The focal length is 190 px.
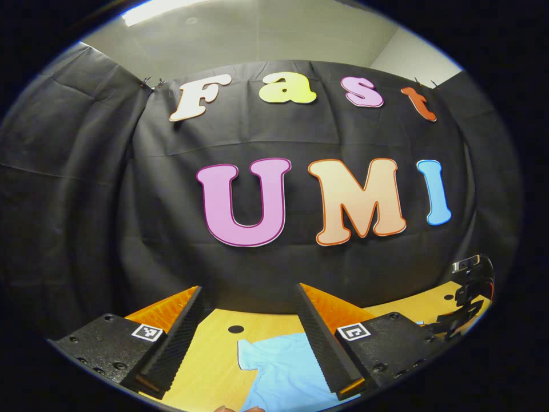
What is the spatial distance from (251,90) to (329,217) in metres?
0.636

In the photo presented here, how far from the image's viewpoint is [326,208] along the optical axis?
0.536 m

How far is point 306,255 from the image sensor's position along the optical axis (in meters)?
0.539

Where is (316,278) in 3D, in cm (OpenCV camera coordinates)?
(14.1, 26.0, 53.6)

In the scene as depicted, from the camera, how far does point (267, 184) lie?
0.556 metres

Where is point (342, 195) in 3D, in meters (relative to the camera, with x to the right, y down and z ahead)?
(0.208, -0.037, 0.533)

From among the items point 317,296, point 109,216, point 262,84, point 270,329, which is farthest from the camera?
point 262,84

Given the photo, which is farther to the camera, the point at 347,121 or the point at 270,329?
the point at 347,121

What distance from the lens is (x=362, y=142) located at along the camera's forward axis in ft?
1.765

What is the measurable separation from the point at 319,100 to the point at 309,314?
2.407 feet

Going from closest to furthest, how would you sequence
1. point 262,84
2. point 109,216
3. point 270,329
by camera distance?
point 270,329, point 109,216, point 262,84

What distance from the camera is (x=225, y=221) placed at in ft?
1.860

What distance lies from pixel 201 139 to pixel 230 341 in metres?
0.781

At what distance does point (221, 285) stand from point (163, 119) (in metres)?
0.839

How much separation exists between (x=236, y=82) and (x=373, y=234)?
0.861 meters

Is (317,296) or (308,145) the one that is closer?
(317,296)

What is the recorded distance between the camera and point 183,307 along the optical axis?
3.71 inches

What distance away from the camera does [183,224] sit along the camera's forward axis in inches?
22.89

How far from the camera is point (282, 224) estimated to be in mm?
547

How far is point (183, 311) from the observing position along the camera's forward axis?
0.294 feet

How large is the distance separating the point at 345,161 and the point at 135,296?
3.275 ft

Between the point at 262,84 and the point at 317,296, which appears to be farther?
the point at 262,84

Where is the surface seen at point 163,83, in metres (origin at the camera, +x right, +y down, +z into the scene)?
(-0.641, -0.875, 0.718)
